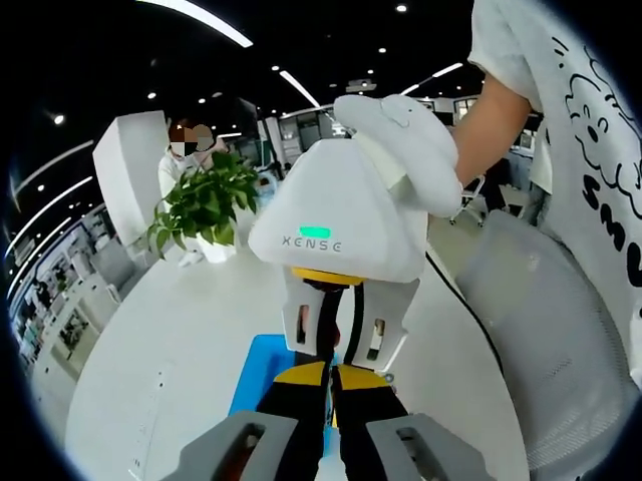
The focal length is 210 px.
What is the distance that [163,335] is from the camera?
382mm

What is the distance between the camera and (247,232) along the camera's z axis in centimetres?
78.4

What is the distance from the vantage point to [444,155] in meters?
0.065

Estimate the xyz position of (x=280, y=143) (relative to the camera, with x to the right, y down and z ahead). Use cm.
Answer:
(-137.6, -304.3, 488.5)

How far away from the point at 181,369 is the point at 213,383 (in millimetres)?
100

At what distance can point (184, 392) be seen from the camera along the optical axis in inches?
10.02

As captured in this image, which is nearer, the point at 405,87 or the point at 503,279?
the point at 503,279

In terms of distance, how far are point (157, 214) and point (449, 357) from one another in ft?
2.623

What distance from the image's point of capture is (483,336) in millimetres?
255

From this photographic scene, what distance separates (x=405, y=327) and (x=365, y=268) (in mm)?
287

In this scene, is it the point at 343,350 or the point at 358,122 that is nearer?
the point at 358,122

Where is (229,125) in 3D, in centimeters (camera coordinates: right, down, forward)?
(-248.2, -320.0, 389.8)

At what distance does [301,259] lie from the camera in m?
0.069

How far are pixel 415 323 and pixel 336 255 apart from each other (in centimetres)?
30.2

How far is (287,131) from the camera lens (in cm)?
479.3

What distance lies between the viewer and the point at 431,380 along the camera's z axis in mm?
228

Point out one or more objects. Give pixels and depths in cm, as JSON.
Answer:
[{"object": "plant", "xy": [202, 204], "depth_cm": 46.1}, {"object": "blue container", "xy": [255, 385], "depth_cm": 24.0}]

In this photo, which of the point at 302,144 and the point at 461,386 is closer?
the point at 461,386
